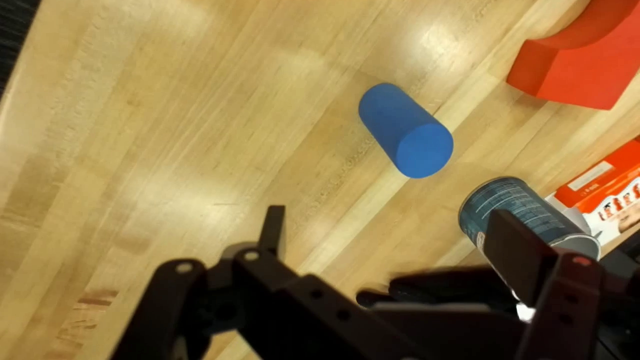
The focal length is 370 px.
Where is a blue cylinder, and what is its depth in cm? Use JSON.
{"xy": [407, 132], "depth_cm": 21.6}
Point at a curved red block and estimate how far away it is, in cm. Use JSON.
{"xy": [585, 70], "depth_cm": 25.6}
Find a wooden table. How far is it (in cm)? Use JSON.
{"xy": [175, 100], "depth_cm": 25.5}
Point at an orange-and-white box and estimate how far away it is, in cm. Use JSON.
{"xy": [605, 190], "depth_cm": 34.3}
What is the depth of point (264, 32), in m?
0.243
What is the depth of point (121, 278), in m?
0.331
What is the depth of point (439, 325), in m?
0.089
